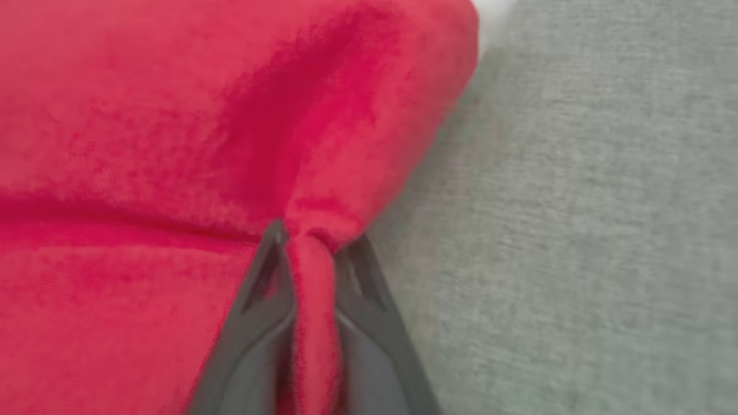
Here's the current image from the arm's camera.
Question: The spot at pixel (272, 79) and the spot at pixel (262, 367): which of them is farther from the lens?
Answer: The spot at pixel (272, 79).

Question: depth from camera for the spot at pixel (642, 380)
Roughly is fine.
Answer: 0.09 meters.

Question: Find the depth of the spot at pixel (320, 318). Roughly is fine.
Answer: 0.08 meters.

